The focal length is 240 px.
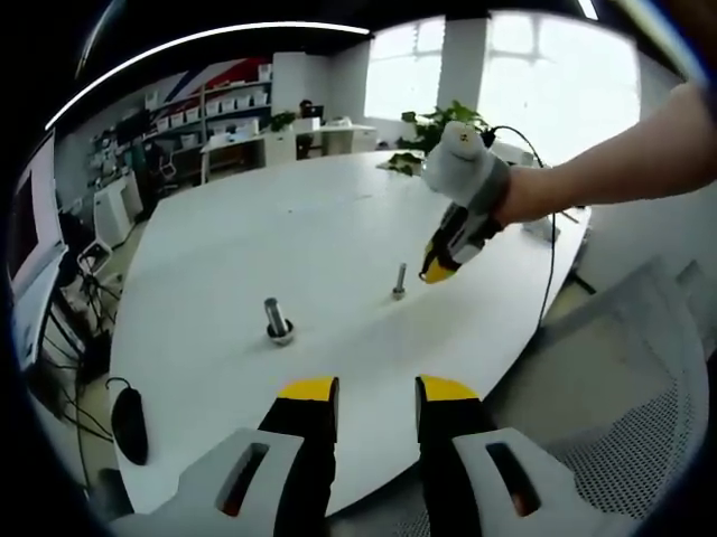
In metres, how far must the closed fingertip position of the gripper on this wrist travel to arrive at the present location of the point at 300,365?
0.17

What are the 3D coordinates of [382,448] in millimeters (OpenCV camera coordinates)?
(9, 176, 193)

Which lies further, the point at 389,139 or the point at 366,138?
the point at 389,139

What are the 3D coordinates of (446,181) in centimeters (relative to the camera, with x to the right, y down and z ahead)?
(6.6, -8.4, 19.7)

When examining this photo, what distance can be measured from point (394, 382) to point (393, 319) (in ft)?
0.32

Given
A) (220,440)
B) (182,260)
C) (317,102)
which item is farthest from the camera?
(317,102)

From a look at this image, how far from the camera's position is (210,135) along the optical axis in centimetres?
336.9

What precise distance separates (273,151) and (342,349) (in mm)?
2902

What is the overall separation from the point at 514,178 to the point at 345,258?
31.4cm

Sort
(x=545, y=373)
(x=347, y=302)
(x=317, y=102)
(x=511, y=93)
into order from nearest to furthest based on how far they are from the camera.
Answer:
(x=347, y=302) → (x=545, y=373) → (x=511, y=93) → (x=317, y=102)

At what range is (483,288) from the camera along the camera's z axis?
39.5cm

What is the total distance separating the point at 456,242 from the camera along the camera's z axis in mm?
251

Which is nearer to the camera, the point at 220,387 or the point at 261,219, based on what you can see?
the point at 220,387

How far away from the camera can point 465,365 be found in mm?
275

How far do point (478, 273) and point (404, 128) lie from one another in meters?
3.53

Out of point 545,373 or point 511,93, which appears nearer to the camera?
point 545,373

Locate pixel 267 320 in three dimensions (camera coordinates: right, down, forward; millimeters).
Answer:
(-151, 66, 307)

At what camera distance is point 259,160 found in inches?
107.06

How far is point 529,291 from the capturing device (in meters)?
0.40

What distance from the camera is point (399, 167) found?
2.777ft

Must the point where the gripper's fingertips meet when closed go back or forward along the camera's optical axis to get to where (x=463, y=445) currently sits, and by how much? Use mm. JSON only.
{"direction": "back", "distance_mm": 72}

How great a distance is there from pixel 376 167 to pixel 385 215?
507mm

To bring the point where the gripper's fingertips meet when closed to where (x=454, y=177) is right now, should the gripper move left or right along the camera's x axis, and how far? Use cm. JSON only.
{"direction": "right", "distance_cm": 7.4}

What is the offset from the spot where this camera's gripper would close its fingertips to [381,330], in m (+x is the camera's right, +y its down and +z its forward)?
(0.013, 0.025, 0.188)

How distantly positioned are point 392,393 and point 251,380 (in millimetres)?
167

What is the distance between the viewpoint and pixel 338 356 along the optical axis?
0.28 meters

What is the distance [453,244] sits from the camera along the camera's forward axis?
0.26 metres
